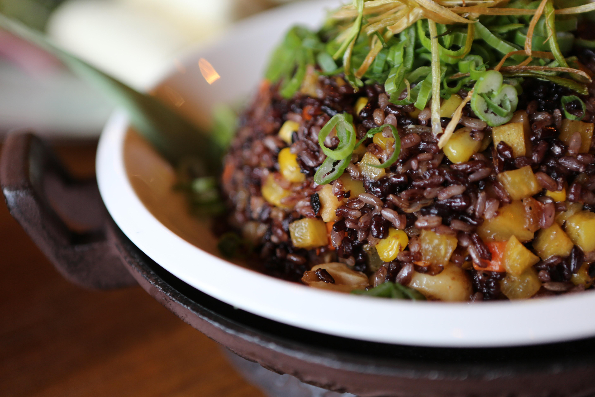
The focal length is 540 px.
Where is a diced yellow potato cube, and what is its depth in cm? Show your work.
Location: (444, 284)
Edge pixels: (409, 282), (470, 286)
Size in the image = √((470 − 409)² + (286 − 282)²) = 61 px
Actual size ≈ 1.5 cm
Depth = focal length × actual size ÷ size in the image = 540 × 1.5 ÷ 61 = 13.3 cm
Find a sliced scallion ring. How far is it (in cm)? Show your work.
Location: (341, 134)
Edge pixels: (319, 184), (341, 113)
Size in the image = √((341 − 319)² + (184 − 113)²) = 74 px
Actual size ≈ 2.0 cm
Depth = focal length × actual size ÷ size in the image = 540 × 2.0 ÷ 74 = 14.6 cm
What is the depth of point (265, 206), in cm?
16.5
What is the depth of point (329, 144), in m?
0.145
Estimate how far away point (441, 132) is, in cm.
13.5
